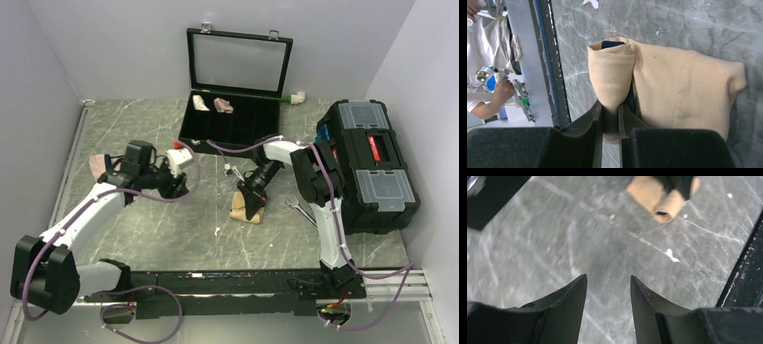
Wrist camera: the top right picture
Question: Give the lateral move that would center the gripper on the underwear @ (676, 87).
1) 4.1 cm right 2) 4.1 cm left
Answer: 1

